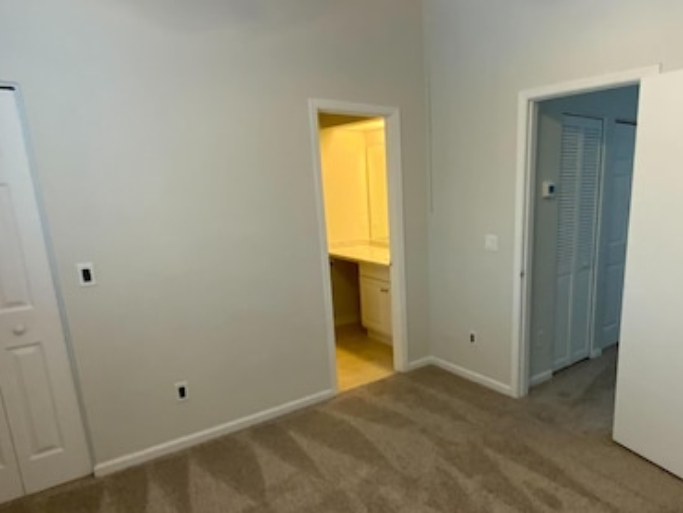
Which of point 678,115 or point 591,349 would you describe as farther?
point 591,349

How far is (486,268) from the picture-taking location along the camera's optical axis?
3261mm

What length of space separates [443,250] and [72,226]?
7.67 feet

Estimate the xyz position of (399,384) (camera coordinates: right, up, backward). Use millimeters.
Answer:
(483, -1005, -3514)

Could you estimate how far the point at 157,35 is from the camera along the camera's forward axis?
8.93ft

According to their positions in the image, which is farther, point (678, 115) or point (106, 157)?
point (106, 157)

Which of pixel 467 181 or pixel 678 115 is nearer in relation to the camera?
pixel 678 115

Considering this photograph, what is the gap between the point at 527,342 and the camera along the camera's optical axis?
3.09 m

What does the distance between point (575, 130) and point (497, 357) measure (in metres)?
1.73

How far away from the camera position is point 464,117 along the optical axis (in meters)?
3.28

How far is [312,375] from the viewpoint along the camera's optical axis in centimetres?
333

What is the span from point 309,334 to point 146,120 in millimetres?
1570

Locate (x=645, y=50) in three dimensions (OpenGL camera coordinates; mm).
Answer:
(1544, 1035, -2199)

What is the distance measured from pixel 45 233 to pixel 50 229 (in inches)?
1.7

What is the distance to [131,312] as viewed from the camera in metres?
2.78

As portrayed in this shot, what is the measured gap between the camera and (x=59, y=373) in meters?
2.71

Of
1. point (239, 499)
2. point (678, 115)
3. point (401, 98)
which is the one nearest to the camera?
point (678, 115)

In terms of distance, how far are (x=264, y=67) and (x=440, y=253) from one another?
5.78 ft

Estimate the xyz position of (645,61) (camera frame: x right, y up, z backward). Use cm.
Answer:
(155, 98, -220)

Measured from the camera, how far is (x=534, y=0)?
2.72 m

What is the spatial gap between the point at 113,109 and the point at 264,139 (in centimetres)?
76

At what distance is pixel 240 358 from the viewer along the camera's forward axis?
10.1 ft

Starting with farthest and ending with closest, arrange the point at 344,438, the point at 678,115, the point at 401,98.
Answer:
the point at 401,98 → the point at 344,438 → the point at 678,115
